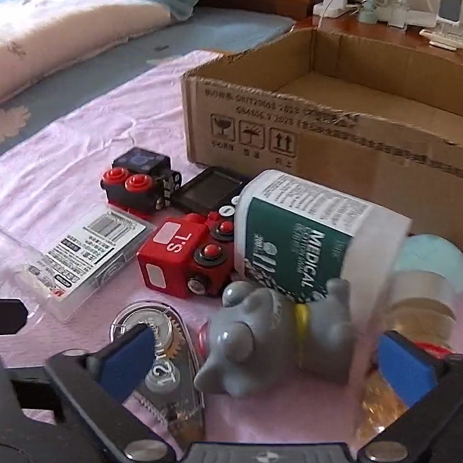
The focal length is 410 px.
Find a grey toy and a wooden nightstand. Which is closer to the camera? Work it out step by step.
Grey toy: pixel (261, 335), depth ~ 16.8 cm
Wooden nightstand: pixel (346, 24), depth ~ 98.7 cm
Comparison: 16.8 < 98.7
Closer to the camera: grey toy
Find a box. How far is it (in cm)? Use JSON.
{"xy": [410, 130], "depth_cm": 22.5}
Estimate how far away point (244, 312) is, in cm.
17.5
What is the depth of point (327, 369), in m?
0.179
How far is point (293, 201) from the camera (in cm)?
19.8
